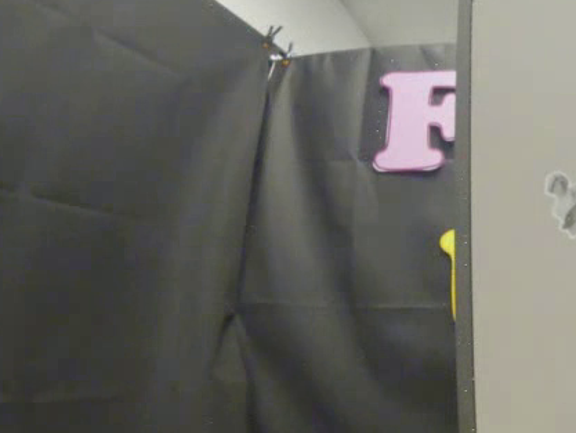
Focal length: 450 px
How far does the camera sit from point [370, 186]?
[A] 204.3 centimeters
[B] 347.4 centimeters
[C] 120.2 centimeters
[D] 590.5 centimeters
[C] 120.2 centimeters
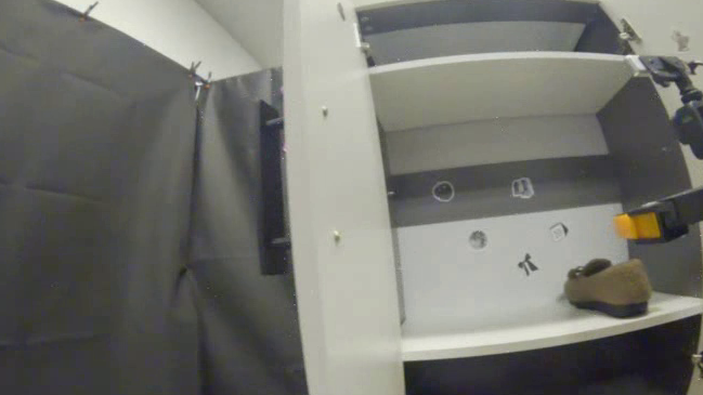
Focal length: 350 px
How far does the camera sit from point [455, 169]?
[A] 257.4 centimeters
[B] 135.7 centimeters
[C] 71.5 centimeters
[C] 71.5 centimeters
